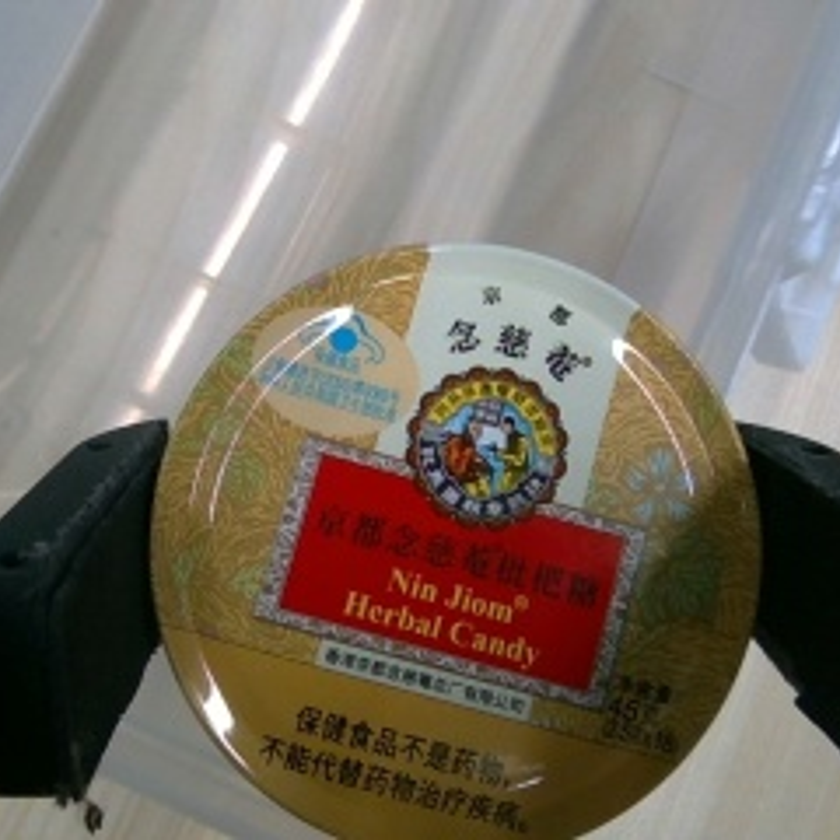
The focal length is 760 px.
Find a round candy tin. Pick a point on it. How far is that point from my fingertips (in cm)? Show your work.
Where the fingertips would meet: at (443, 470), depth ≈ 11.4 cm
Round candy tin: at (456, 526), depth ≈ 8.3 cm
Ahead = object depth − fingertip depth = 8.3 − 11.4 = -3.1 cm
Right of the fingertips ≈ -0.1 cm
Down from the fingertips ≈ 0.4 cm
Total distance = √(ahead² + right² + down²) = √((-3.1)² + (-0.1)² + 0.4²) = 3.1 cm
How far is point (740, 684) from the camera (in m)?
0.224
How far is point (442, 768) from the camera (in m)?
0.082
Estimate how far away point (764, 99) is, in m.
0.246
